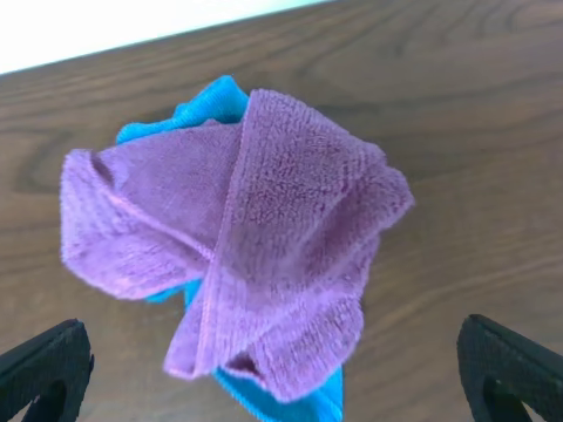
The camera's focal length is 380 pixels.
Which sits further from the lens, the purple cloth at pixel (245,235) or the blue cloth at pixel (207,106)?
I'd go with the blue cloth.

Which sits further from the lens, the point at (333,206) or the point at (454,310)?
I'd go with the point at (454,310).

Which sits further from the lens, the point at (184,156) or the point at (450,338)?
I'd go with the point at (450,338).

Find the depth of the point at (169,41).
Its depth is about 28.5 centimetres.

